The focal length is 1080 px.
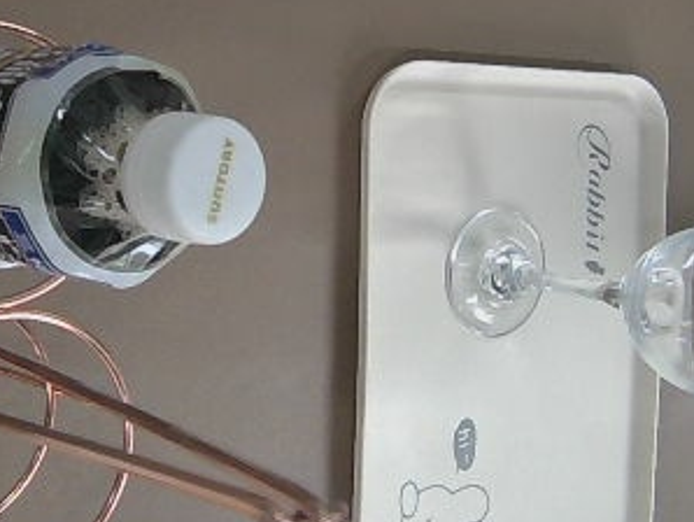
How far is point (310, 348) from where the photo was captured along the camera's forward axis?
53.0 centimetres

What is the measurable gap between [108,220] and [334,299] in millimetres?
281

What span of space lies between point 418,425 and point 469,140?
151 mm

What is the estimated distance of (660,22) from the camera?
2.145 feet

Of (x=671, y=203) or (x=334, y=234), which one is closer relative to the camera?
(x=334, y=234)

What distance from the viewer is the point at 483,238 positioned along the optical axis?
58.3 cm

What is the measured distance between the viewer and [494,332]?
59.7 cm

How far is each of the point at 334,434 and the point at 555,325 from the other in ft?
0.516

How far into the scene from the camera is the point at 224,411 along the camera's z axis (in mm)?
506

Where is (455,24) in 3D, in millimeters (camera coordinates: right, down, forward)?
(56, -123, 561)

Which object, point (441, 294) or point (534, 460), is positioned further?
point (534, 460)

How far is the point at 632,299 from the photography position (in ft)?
1.602

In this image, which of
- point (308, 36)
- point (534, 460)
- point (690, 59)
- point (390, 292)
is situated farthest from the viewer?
point (690, 59)

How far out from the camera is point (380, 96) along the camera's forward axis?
527mm

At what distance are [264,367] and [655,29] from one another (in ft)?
1.056

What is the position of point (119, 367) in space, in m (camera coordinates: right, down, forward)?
(-0.099, 0.046, 0.472)

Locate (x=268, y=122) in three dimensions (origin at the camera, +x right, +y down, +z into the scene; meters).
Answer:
(-0.036, -0.065, 0.502)

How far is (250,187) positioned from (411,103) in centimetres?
30.4

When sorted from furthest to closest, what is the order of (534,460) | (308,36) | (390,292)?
(534,460) > (390,292) > (308,36)

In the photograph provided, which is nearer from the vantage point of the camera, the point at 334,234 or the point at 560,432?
the point at 334,234

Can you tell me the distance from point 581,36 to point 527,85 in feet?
0.175

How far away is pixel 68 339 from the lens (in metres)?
0.456

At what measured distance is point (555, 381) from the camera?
632 millimetres
